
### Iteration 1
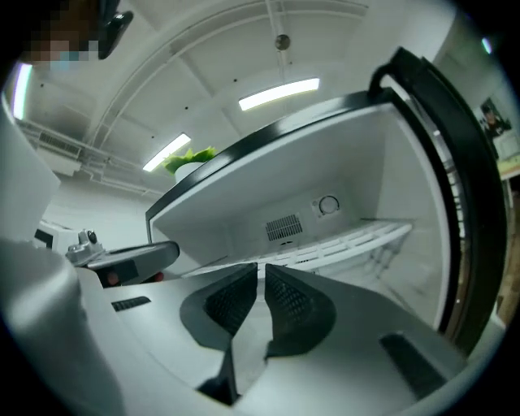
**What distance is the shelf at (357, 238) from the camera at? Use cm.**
12.4 centimetres

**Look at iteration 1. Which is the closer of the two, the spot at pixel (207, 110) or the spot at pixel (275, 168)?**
the spot at pixel (275, 168)

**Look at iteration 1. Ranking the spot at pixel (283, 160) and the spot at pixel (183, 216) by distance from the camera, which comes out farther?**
the spot at pixel (183, 216)


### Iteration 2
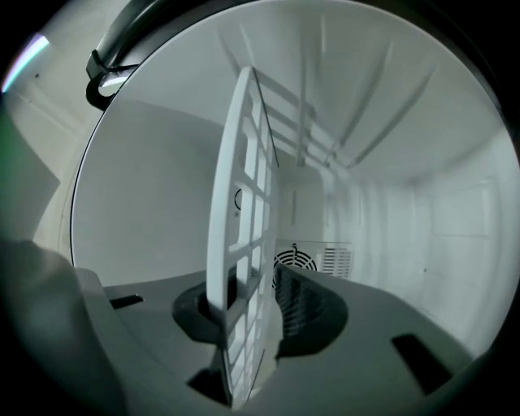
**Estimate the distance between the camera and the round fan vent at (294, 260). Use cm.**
18.2 centimetres


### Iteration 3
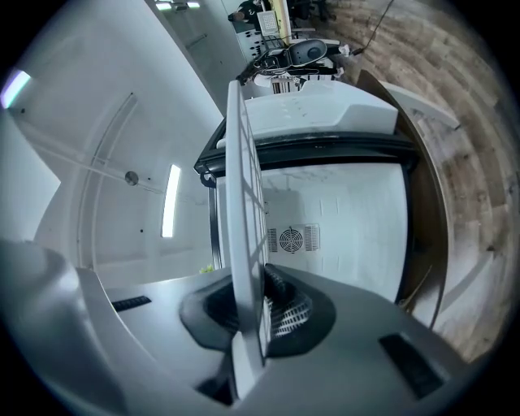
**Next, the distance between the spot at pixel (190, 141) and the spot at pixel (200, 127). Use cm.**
61.2 centimetres

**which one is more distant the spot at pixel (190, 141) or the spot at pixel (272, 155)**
the spot at pixel (190, 141)

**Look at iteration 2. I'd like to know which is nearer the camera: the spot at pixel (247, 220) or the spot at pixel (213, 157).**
the spot at pixel (247, 220)

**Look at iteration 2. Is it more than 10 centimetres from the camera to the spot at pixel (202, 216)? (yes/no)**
yes

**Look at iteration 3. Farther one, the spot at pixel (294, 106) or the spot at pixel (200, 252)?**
the spot at pixel (200, 252)

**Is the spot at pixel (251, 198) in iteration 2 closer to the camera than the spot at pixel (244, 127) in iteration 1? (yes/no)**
yes

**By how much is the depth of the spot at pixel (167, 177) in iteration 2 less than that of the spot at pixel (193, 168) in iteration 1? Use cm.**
12.7 centimetres

